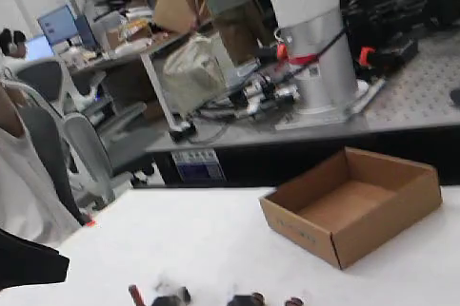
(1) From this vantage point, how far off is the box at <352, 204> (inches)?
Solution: Maybe 24.1 inches.
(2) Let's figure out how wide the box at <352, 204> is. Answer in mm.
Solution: Best guess: 169 millimetres.
